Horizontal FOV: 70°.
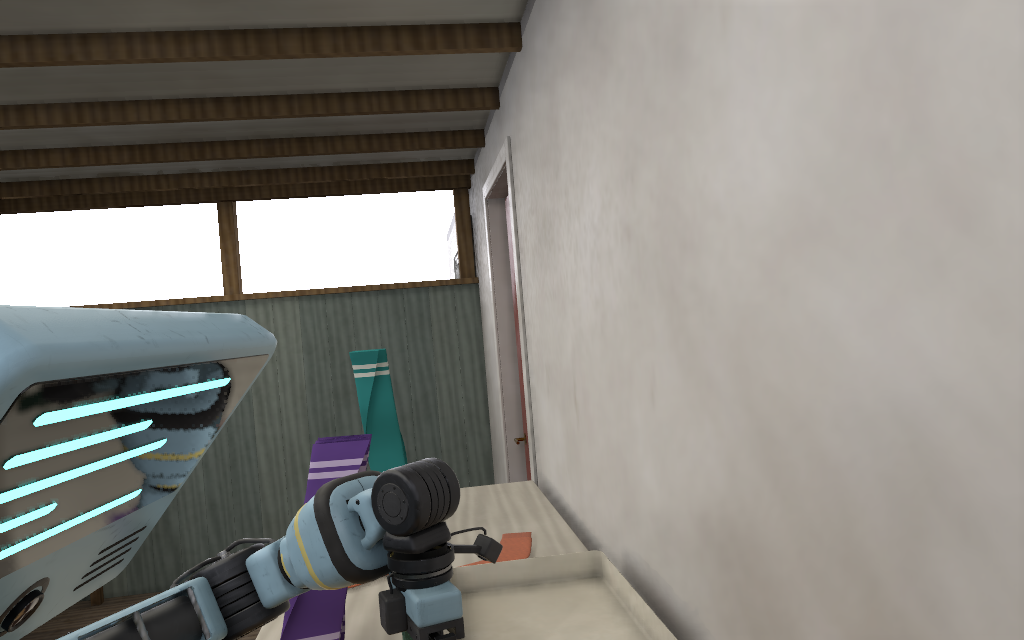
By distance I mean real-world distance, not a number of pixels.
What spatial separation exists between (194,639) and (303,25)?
187.8cm

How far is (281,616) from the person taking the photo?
1505 millimetres

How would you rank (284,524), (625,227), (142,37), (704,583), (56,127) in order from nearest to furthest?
1. (704,583)
2. (625,227)
3. (142,37)
4. (56,127)
5. (284,524)

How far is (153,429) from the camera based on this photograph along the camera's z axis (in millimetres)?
425

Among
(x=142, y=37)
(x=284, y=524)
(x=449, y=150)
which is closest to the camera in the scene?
(x=142, y=37)

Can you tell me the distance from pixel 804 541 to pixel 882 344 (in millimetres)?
274

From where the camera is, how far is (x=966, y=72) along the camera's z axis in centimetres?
52.5

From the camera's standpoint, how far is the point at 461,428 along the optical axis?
4.421 metres

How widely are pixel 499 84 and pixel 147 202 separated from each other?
7.922 feet

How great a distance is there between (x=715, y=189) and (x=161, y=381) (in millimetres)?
758

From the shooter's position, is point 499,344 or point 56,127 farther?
point 499,344

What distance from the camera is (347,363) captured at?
4340mm

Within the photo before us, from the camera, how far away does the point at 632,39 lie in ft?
4.098

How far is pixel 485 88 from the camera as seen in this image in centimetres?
291.0

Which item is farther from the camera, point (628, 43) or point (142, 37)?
point (142, 37)

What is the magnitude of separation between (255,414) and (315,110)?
2.109 metres

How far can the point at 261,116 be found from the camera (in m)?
2.799

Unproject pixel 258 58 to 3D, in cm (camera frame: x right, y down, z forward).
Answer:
(-76.7, -79.1, 222.8)

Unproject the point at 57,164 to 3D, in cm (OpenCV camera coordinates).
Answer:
(-202.0, -69.1, 327.4)

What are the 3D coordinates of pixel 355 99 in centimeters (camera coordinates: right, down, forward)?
(-60.4, -85.1, 284.4)

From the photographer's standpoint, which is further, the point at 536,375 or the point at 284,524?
the point at 284,524

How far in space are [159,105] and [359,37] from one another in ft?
3.256

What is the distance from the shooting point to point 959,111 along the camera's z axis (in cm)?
53.5
